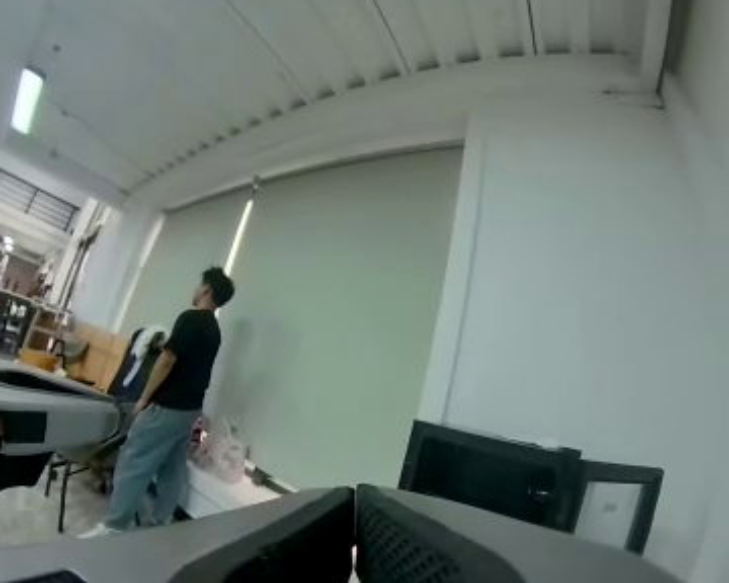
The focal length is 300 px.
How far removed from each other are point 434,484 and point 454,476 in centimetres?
6.1

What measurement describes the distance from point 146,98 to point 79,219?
128.96 inches

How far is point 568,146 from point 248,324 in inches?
89.11

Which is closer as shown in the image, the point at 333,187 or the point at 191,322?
the point at 191,322

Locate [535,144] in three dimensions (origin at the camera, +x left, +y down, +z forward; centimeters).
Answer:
(-87.2, -76.6, 140.2)

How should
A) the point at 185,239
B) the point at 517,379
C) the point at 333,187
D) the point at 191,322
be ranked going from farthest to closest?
the point at 185,239 → the point at 333,187 → the point at 191,322 → the point at 517,379

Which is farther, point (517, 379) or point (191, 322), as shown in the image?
point (191, 322)

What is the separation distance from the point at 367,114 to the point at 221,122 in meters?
1.539

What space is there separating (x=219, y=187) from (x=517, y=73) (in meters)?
2.818

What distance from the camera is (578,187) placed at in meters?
1.222

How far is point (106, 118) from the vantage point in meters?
2.491

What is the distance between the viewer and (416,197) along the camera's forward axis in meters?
1.825

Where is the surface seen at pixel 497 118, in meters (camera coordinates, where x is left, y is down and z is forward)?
(-0.750, -0.995, 1.573)

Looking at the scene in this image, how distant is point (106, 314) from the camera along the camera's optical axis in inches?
120.87

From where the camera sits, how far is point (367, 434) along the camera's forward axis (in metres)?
1.444

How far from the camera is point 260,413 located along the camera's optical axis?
5.917 feet

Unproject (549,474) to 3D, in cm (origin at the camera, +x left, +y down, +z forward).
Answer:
(-43.4, 41.1, 56.7)

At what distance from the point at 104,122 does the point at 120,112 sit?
13.82 inches

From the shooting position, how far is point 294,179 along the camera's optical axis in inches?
98.90

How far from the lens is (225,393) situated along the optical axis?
6.597 ft

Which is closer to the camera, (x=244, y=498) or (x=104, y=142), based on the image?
(x=244, y=498)

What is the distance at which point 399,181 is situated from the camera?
6.351ft

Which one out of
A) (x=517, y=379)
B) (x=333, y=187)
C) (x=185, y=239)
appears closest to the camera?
(x=517, y=379)
